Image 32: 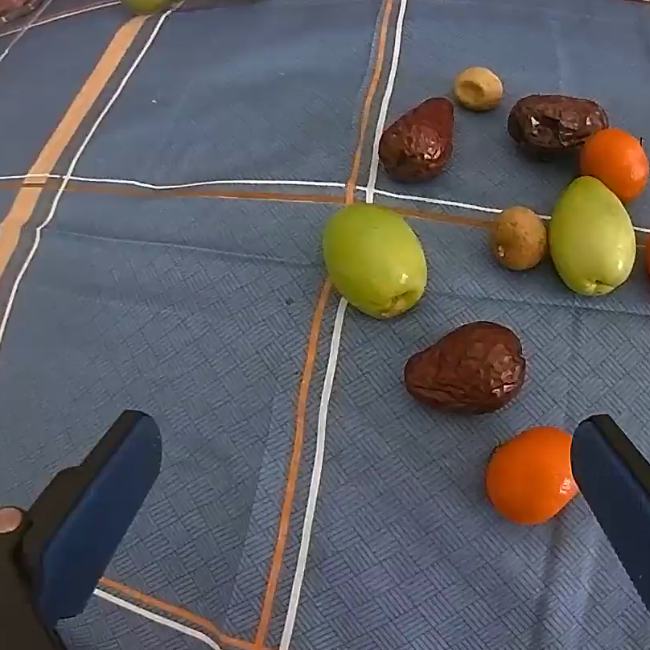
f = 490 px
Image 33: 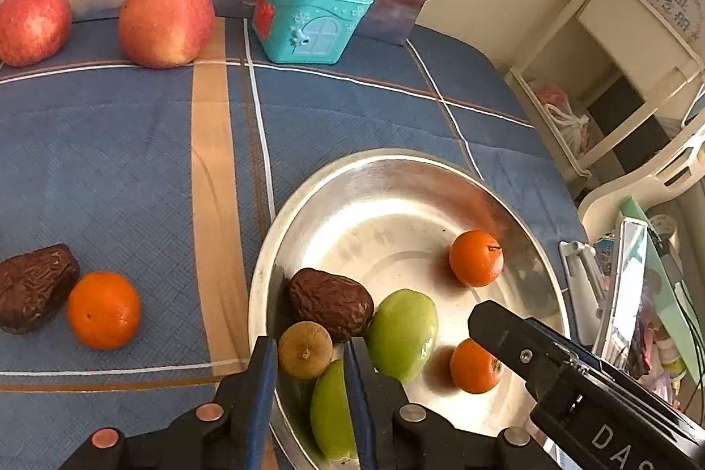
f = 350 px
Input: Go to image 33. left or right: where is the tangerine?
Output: left
